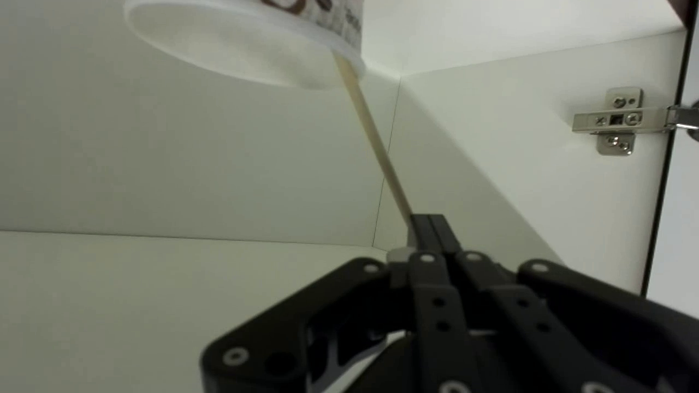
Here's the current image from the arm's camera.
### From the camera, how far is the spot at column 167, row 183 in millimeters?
Looks like 372 mm.

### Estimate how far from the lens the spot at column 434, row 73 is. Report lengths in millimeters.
It's about 487 mm away.

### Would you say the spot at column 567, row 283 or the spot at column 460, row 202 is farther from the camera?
The spot at column 460, row 202.

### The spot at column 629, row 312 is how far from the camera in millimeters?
Maybe 100 mm.

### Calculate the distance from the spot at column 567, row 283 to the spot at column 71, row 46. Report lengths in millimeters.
375 mm

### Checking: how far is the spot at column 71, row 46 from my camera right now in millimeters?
315 mm or so.

